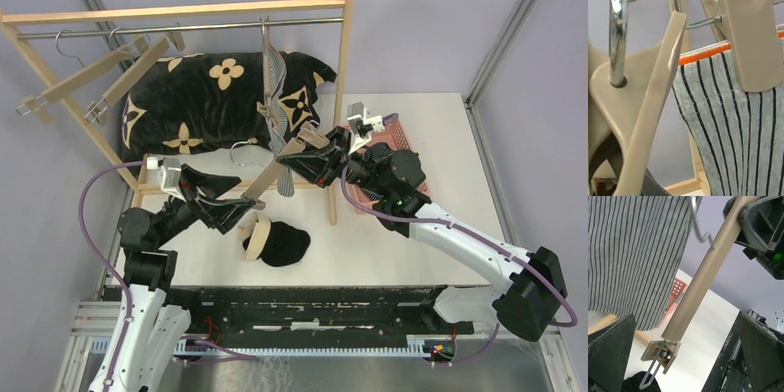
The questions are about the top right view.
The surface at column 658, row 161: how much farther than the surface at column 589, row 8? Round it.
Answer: 6 inches.
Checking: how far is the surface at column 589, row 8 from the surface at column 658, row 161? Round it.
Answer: Roughly 15 inches in a straight line.
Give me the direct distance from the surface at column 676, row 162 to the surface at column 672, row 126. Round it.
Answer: 4 inches or so.
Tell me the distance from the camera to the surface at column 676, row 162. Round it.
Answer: Looks like 33 inches.
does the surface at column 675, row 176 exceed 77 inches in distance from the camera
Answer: No.
